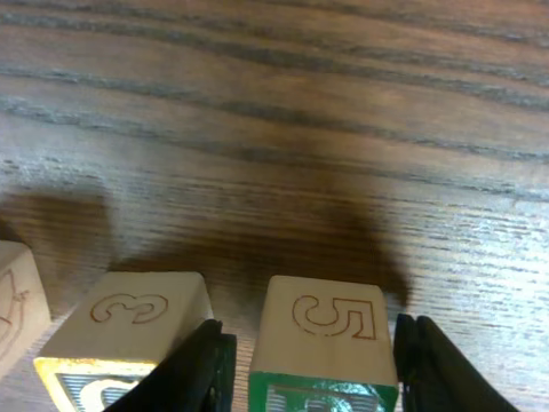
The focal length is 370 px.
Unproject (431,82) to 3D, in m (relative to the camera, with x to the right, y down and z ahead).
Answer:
(0.032, -0.025, 0.073)

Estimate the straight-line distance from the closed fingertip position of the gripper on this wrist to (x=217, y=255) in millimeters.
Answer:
29

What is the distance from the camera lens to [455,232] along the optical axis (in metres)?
0.087

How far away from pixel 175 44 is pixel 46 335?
10.3cm

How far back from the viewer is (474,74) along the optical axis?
71mm

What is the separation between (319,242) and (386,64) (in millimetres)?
44

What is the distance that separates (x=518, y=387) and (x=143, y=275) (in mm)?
116

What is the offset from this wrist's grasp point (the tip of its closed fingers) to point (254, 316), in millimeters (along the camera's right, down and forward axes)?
(-10, -2, 14)

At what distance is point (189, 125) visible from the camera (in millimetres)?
84

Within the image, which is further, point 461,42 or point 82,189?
point 82,189

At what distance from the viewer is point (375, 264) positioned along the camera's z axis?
0.095 meters

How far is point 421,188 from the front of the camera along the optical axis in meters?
0.083

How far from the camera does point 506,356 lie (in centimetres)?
10.3

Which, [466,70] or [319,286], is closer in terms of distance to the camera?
[466,70]

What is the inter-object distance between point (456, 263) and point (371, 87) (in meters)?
0.050

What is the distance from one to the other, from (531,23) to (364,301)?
67 mm

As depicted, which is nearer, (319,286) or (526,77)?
(526,77)

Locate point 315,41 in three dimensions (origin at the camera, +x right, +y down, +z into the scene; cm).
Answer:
(0.8, -3.2, 7.3)

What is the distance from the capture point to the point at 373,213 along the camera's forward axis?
0.288 feet

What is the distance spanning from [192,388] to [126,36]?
70 millimetres

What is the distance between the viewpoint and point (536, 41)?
67mm

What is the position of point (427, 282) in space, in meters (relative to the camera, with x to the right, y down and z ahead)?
(0.040, 0.020, 0.095)

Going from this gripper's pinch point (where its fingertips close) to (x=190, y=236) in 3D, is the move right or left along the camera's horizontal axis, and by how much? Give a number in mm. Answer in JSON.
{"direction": "left", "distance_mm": 26}

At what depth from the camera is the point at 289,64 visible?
0.075m
